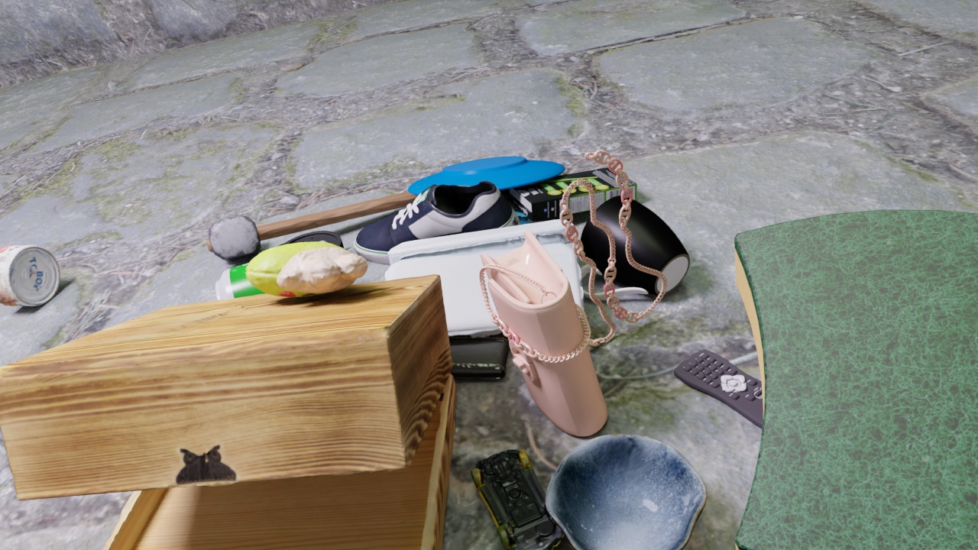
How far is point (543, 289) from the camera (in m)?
0.545
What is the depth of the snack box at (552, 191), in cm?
92.9
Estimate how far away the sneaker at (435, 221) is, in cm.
88.7
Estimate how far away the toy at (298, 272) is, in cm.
58.1
